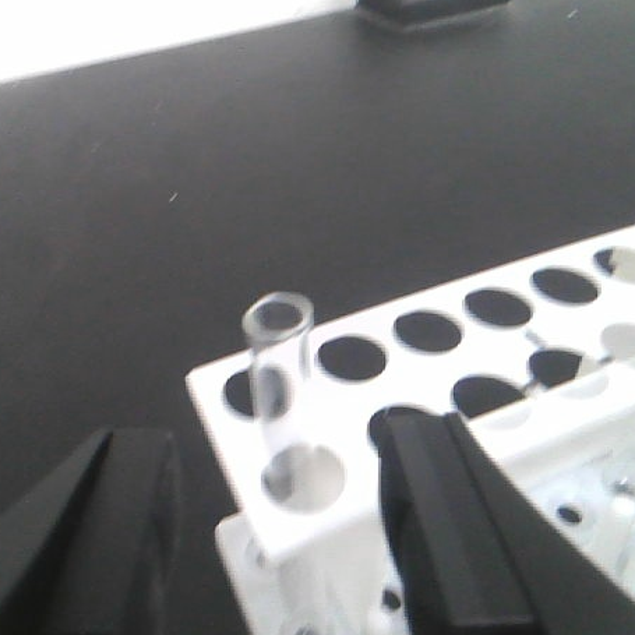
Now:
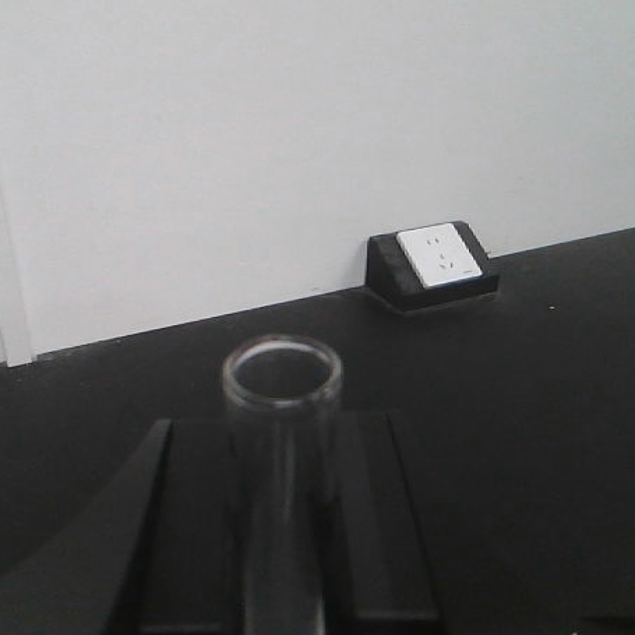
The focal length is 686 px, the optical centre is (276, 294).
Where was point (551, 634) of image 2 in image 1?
on the gripper
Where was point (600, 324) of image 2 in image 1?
[627, 26]
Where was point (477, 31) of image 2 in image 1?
out of view
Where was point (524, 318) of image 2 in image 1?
[539, 26]
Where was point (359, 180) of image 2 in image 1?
out of view
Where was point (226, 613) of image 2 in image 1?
on the gripper
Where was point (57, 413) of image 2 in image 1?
[5, 137]
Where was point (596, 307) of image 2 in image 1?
[622, 11]
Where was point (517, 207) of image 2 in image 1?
out of view
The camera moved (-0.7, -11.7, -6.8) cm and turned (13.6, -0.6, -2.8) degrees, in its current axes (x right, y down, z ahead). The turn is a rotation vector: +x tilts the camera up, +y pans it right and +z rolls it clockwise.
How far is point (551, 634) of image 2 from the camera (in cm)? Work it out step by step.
Match in image 1: it moves with the camera, so can't triangulate
Depth by eye ≈ 7.0 cm
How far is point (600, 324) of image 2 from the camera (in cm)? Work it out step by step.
Match in image 1: (627, 26)
Lens distortion: small
Corrected for the turn = (627, 26) rotated by (-13.6, 0.6, 2.8) degrees = (624, 216)
Disparity in y = 216 - 324 = -108 px
Pixels from centre = 216 - 294 = -78 px
Depth = (focal length * move down - pixels from centre * move ahead) / disparity = (686 * (-11.7) - (-78) * (-6.8)) / (-108) = (-8026.2 - 530.4) / (-108) = -8556.6 / (-108) = 79.2 cm
